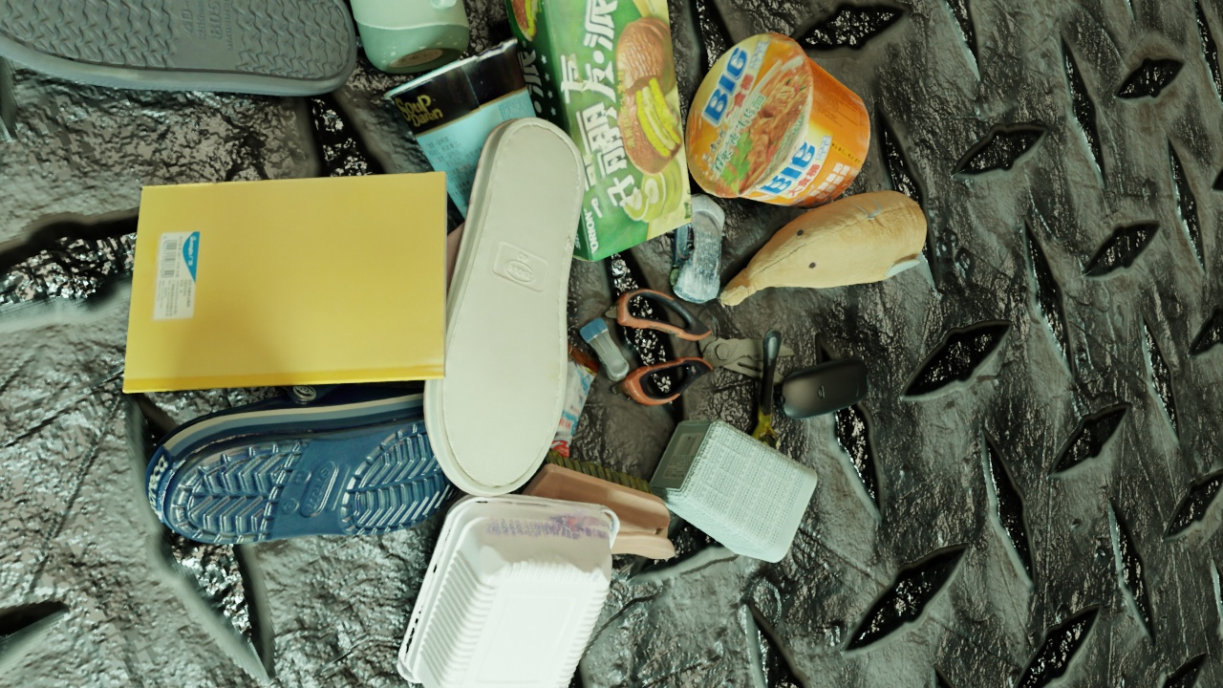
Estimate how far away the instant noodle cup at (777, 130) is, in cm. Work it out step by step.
Opposite edges: (687, 121), (870, 121)
Actual size across the line of sight ≈ 17.1 cm
Size in the image = 870 − 687 = 183 px
Focal length ≈ 880 px
Depth = focal length × actual size / size in the image = 880 × 17.1 / 183 = 82.2 cm
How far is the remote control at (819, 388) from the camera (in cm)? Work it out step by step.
Opposite edges: (781, 399), (867, 377)
Actual size across the line of sight ≈ 9.2 cm
Size in the image = √((867 − 781)² + (399 − 377)²) = 89 px
Depth = focal length × actual size / size in the image = 880 × 9.2 / 89 = 91.0 cm
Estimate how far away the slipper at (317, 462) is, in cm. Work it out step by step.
Opposite edges: (147, 499), (449, 479)
Actual size across the line of sight ≈ 21.0 cm
Size in the image = √((449 − 147)² + (499 − 479)²) = 303 px
Depth = focal length × actual size / size in the image = 880 × 21.0 / 303 = 61.0 cm
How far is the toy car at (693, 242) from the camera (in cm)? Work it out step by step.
Opposite edges: (701, 194), (694, 303)
Actual size across the line of sight ≈ 10.3 cm
Size in the image = √((701 − 694)² + (303 − 194)²) = 109 px
Depth = focal length × actual size / size in the image = 880 × 10.3 / 109 = 83.2 cm
